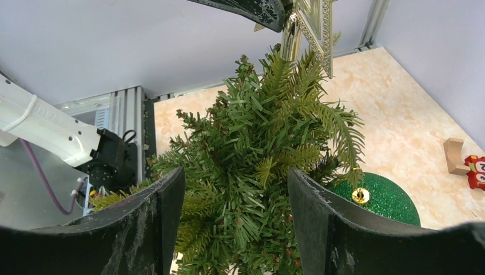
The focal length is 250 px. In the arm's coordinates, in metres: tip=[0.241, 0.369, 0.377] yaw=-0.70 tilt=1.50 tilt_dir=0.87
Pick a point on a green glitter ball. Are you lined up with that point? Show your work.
Green glitter ball: pixel (389, 203)
Going straight down, the gripper lands at: (241, 206)
Error right in the image ≈ 0.107 m
Error up in the image ≈ -0.007 m
Image right, in the arm's axes = (cos(yaw), sin(yaw)) = (cos(-0.70), sin(-0.70)) = (0.765, -0.644)
Image up, in the arm's axes = (-sin(yaw), cos(yaw)) = (0.644, 0.765)
Move = error right × image right + error up × image up = 0.107 × (0.765, -0.644) + (-0.007) × (0.644, 0.765) = (0.077, -0.074) m
New position = tip + move = (0.241, 0.369) + (0.077, -0.074) = (0.318, 0.295) m
Distance to move = √(0.077² + (-0.074)²) = 0.107 m
Lined up (within 0.02 m)? 0.107 ≥ 0.02, so no
